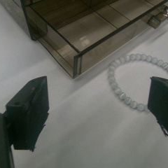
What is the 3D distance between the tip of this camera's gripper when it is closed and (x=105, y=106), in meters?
0.02

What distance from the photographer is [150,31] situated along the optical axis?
17.6 centimetres

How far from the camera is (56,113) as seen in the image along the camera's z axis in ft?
0.40

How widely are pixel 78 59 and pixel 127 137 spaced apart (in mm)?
69

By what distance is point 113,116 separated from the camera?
0.400 ft

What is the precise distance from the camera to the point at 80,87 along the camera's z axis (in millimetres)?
133

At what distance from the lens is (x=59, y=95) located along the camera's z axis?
0.13 m

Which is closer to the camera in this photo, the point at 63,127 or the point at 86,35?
the point at 63,127

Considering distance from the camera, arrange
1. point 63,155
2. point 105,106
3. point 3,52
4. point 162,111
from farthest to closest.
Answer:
point 3,52, point 105,106, point 63,155, point 162,111

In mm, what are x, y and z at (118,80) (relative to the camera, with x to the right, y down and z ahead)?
(32, -4, 140)

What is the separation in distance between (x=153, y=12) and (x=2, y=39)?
156 mm

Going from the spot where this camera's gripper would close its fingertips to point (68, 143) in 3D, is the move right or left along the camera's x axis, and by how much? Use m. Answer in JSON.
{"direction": "left", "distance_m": 0.020}

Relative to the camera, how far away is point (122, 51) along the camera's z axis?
6.22 inches

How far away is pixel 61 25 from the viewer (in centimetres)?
16.9

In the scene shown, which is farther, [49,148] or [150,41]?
[150,41]

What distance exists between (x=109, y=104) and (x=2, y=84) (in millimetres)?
93

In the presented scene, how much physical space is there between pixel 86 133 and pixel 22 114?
6.3cm

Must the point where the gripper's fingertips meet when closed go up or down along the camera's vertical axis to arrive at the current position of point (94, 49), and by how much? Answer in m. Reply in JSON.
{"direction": "up", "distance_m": 0.034}

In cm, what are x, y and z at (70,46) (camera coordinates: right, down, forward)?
(-1.0, -2.8, 11.6)

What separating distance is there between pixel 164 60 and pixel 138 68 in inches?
1.26

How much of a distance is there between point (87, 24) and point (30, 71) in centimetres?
8.5

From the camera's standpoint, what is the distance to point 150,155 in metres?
0.11

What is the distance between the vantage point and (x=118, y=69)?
14.6cm

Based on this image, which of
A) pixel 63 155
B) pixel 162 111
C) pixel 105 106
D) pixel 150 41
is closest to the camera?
pixel 162 111

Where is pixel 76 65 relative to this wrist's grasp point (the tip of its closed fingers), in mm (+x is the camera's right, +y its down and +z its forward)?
(-15, -22, 5)

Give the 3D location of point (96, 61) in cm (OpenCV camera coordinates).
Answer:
(1.2, -2.1, 14.0)

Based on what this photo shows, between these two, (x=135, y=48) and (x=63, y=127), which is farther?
(x=135, y=48)
